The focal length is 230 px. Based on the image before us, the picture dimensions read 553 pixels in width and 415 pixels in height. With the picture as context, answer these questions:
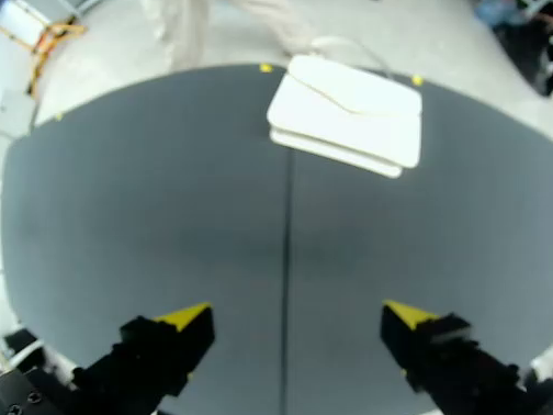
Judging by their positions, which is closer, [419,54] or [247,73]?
[247,73]

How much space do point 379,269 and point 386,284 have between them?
0.094 feet

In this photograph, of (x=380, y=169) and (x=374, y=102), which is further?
(x=380, y=169)

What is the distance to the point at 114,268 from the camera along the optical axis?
34.4 centimetres

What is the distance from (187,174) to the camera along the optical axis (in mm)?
340

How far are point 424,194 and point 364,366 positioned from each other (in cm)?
29.7

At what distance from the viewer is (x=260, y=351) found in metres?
0.317

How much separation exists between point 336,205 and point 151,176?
0.969 feet

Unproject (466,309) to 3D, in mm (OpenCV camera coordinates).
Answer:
(345, 183, 290)

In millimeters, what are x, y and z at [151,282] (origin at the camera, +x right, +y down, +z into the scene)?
(-210, 122, 337)

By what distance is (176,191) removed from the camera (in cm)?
34.0

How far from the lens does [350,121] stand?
26.5 centimetres

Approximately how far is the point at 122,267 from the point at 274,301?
0.278 meters

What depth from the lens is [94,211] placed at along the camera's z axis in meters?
0.354

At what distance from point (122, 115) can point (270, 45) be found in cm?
114.0

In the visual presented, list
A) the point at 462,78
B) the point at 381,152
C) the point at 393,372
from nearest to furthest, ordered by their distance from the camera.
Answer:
the point at 381,152 < the point at 393,372 < the point at 462,78

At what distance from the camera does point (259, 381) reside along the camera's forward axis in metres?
0.314

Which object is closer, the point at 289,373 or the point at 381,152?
the point at 381,152

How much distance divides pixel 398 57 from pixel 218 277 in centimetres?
156.5

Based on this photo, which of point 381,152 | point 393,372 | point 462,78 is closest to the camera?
point 381,152

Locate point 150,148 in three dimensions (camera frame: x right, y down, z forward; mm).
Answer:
(-215, -101, 349)

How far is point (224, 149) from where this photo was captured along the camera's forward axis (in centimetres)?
33.8

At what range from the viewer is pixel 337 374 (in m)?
0.304
